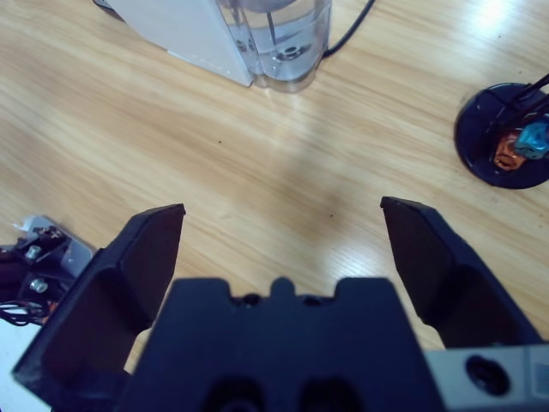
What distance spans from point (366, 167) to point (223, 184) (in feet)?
0.548

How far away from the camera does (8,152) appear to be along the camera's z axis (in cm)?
36.2

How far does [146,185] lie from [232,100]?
15.1 cm

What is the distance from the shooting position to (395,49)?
0.283 metres

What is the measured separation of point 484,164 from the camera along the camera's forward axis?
0.254m

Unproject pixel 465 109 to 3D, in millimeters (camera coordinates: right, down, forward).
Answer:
(191, -113, 262)

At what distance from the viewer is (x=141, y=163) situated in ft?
1.068

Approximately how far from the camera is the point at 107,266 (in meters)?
0.069

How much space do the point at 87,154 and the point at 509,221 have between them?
50.7 centimetres

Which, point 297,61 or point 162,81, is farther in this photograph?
point 162,81

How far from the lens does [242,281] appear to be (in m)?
0.296

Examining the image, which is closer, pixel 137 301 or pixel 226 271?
pixel 137 301

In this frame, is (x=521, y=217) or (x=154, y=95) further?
(x=154, y=95)

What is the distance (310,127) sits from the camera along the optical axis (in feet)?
0.966

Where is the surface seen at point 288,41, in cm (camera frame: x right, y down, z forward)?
(0.6, -15.5, 22.4)

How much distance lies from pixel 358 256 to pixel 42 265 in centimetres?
37.5

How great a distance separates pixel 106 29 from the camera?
34.7 centimetres
